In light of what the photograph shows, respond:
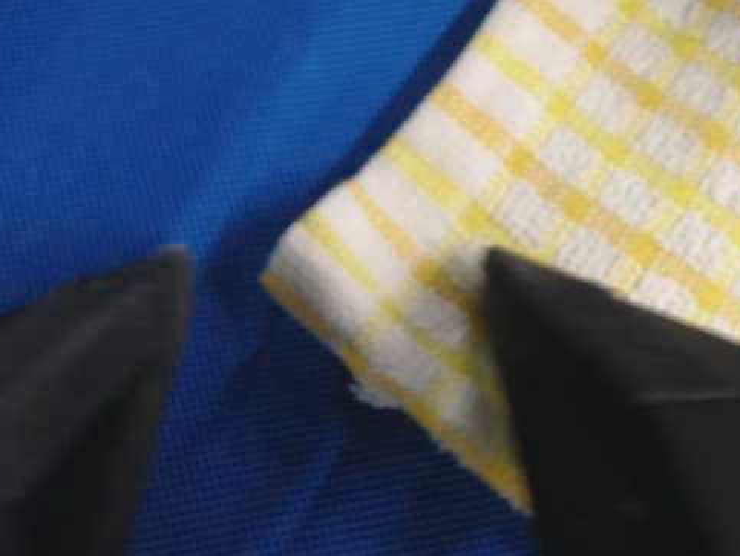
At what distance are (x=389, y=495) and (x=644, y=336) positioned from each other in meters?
0.058

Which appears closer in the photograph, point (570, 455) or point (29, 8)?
point (570, 455)

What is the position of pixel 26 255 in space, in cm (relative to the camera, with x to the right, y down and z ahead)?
(-5.7, -0.4, 15.9)

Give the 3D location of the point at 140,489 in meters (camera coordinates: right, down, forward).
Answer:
(-0.032, 0.029, 0.136)

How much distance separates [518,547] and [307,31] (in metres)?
0.096

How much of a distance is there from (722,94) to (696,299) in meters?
0.040

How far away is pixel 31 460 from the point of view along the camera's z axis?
97mm

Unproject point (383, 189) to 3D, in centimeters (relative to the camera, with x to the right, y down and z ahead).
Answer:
(0.2, -1.5, 16.1)

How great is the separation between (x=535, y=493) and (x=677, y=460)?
46 mm

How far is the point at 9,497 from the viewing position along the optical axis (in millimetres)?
93

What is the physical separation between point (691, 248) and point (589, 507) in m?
0.059

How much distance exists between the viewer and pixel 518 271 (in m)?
0.146

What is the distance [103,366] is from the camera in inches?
4.59

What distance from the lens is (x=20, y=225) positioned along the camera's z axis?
0.527ft

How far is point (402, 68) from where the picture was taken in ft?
0.581

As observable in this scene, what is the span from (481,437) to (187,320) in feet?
0.165

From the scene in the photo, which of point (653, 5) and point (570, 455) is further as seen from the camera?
point (653, 5)

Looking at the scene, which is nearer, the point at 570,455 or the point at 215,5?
the point at 570,455

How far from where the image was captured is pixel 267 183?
168mm

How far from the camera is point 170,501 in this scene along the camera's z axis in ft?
0.505

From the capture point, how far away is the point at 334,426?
15.9 cm
